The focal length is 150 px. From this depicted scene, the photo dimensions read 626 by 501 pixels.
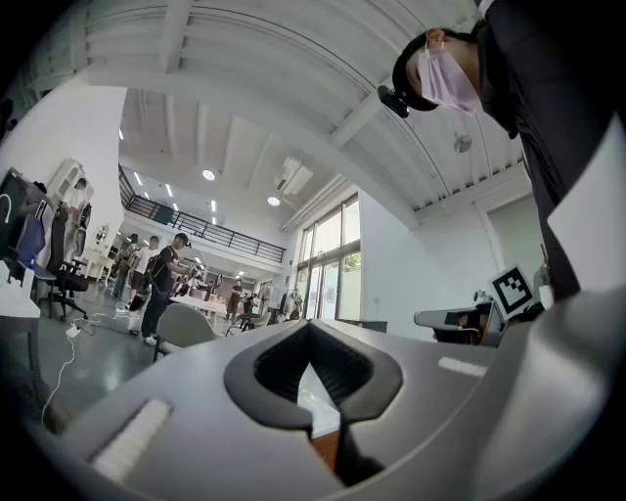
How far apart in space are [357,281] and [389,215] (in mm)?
1714

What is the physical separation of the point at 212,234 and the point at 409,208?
6579 mm

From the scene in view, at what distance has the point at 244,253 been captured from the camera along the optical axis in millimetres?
5980

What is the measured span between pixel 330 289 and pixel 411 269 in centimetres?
249.8

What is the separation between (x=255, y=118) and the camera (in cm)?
102.5

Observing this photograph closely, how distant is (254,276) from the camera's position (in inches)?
263.31

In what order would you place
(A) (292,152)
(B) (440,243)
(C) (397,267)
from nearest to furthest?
(B) (440,243) < (C) (397,267) < (A) (292,152)

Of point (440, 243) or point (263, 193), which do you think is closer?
point (440, 243)

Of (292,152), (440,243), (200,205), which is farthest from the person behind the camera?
(200,205)

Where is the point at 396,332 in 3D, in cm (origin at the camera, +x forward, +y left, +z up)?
(200.8, -139.6, -137.6)

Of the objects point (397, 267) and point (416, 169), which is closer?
point (416, 169)

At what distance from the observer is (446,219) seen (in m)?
1.883

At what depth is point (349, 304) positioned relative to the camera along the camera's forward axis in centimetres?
343.1

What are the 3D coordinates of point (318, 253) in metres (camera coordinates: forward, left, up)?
(5.397, -0.282, -0.227)

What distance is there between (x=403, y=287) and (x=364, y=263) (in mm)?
1013

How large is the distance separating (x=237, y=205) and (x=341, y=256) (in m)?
4.949

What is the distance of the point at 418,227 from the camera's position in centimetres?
230.2

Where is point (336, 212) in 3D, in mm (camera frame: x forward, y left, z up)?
(5292, -965, 1288)

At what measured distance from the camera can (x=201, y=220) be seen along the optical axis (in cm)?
526.5

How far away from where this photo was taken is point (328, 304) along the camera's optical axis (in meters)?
4.081

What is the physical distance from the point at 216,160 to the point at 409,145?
6490 millimetres

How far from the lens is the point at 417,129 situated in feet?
3.718

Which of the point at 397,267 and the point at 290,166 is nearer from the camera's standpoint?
the point at 397,267
